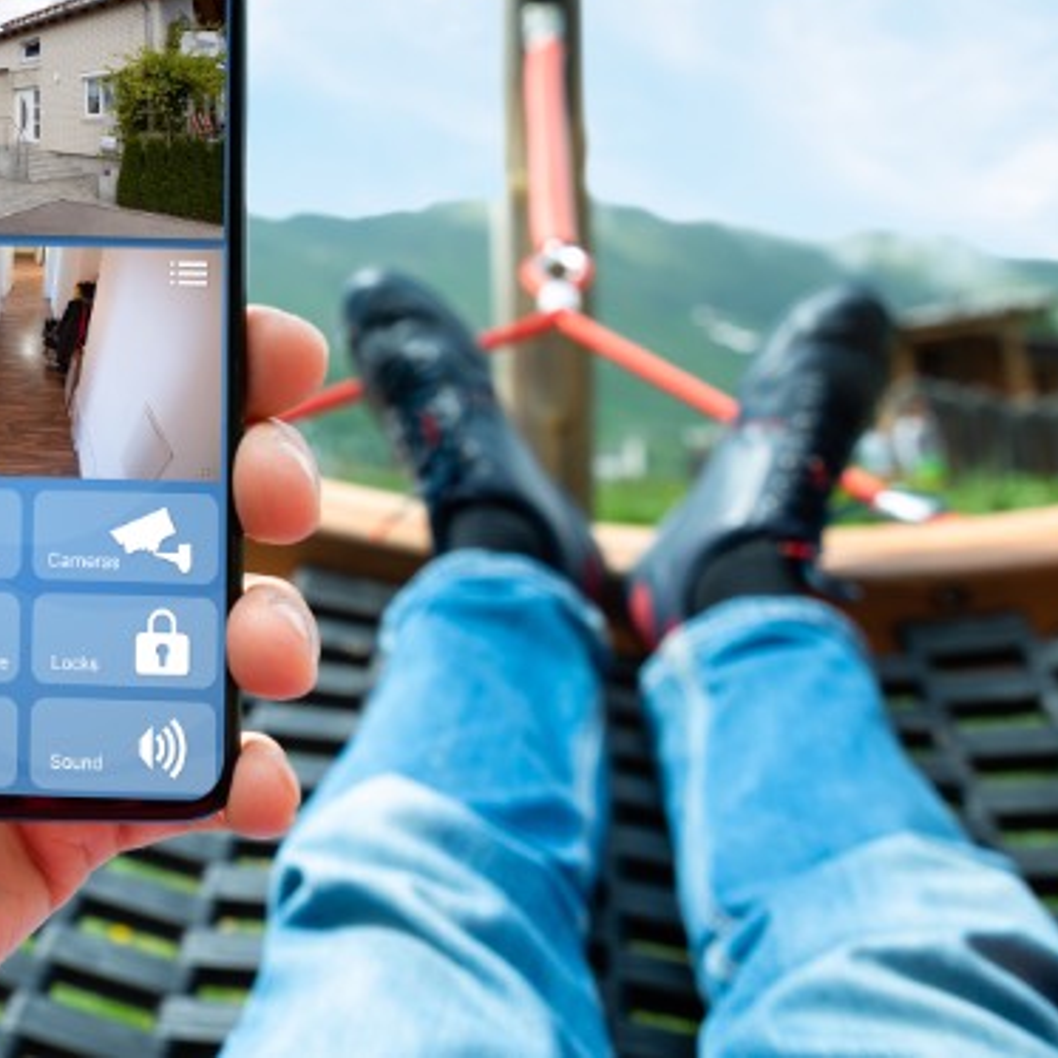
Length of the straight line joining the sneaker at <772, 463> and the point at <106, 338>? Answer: 74.7 centimeters
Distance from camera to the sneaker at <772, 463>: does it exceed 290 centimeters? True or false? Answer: False
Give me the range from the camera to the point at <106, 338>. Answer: 83.2 centimeters
